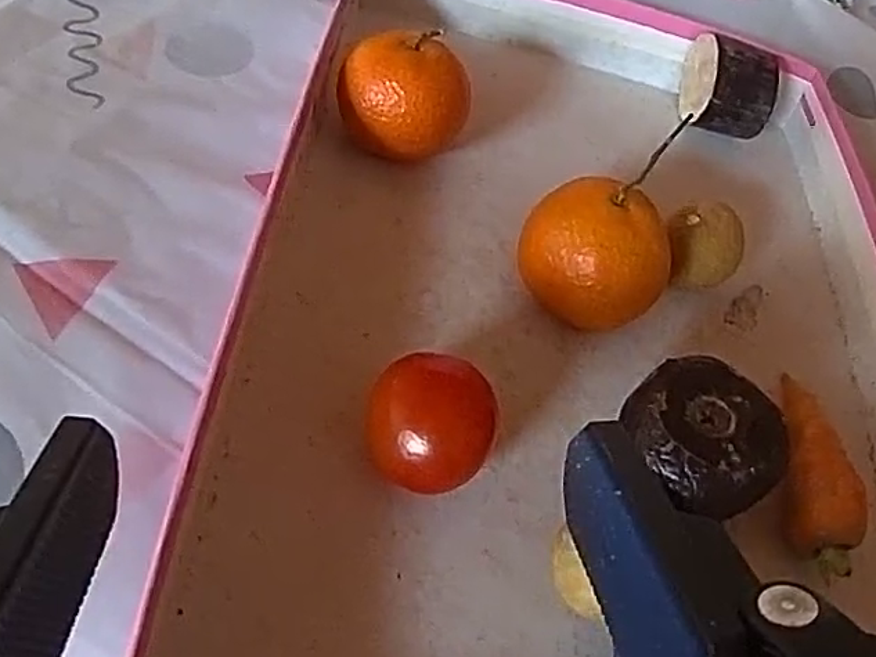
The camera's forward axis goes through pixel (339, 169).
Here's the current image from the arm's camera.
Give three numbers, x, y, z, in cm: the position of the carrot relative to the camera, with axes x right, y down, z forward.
[12.0, 6.8, 17.8]
